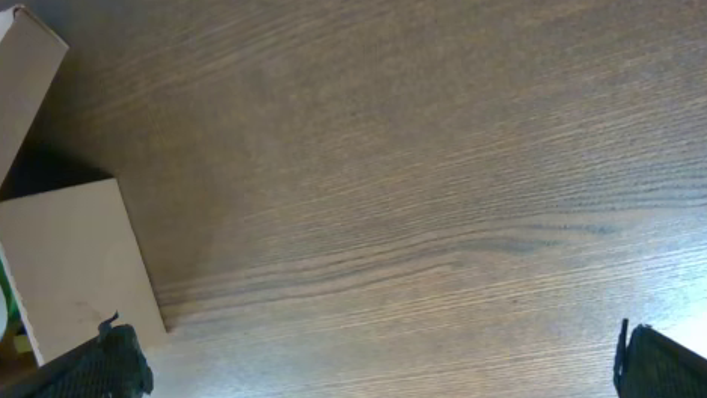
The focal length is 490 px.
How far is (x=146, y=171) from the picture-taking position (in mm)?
383

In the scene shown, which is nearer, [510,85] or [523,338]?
[510,85]

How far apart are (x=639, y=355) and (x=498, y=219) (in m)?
0.233

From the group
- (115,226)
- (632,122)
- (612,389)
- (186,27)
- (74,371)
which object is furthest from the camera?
(115,226)

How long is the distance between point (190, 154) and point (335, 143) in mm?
113

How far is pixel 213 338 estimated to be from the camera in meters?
0.400

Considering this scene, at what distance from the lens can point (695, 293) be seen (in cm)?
28.9

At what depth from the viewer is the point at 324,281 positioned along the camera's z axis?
14.19 inches

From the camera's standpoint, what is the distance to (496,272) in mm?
322

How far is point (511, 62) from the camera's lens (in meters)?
0.291

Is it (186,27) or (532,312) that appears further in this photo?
(186,27)

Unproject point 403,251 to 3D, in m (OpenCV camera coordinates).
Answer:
(0.035, 0.035, 0.338)

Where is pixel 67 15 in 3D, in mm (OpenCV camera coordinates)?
(-216, -139, 374)

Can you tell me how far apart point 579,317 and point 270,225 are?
0.725 ft

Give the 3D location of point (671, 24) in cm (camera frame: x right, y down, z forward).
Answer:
(18.2, -9.9, 26.1)

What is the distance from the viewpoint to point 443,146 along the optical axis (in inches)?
12.37

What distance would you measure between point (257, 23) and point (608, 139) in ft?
0.787

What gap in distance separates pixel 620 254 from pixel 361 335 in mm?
185

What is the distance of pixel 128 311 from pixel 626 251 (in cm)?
34.9

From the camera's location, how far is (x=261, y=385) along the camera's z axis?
39.7 cm

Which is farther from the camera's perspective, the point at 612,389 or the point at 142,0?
the point at 142,0

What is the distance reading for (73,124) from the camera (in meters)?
0.393

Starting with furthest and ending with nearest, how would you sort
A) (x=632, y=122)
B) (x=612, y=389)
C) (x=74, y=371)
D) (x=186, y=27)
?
1. (x=186, y=27)
2. (x=612, y=389)
3. (x=632, y=122)
4. (x=74, y=371)
